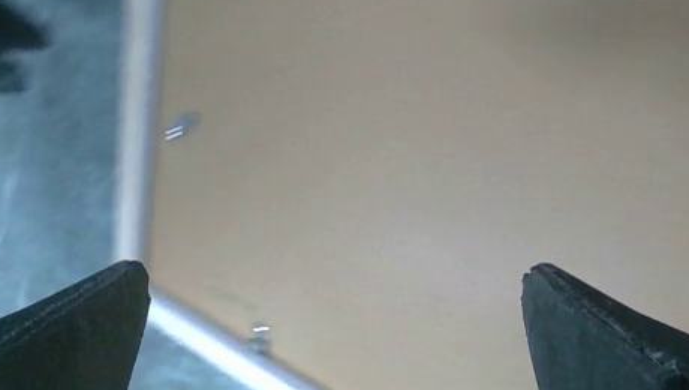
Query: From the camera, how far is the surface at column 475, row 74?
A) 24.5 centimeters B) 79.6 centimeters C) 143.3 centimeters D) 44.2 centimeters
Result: A)
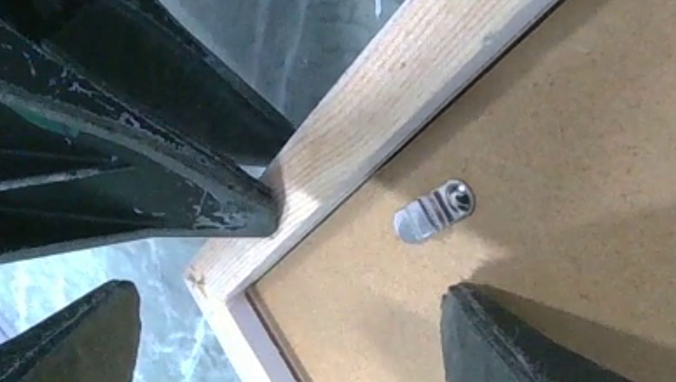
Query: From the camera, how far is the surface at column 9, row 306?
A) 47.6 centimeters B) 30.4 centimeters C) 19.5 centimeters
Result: A)
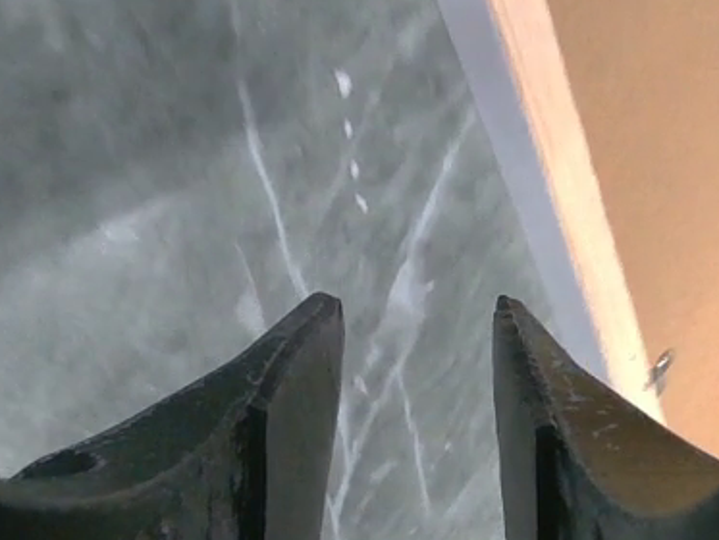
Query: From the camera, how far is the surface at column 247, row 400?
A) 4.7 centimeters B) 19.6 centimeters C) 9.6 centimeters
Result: C)
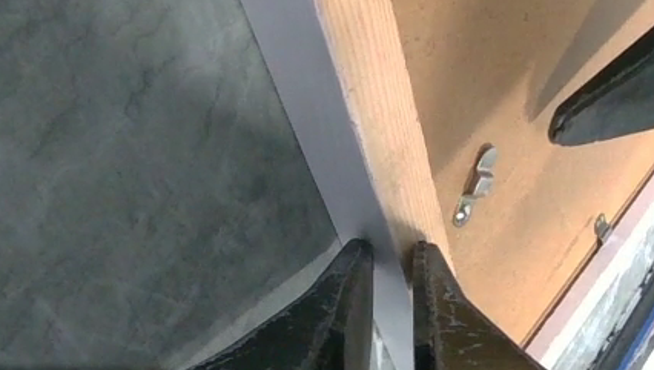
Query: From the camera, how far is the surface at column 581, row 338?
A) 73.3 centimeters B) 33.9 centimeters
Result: B)
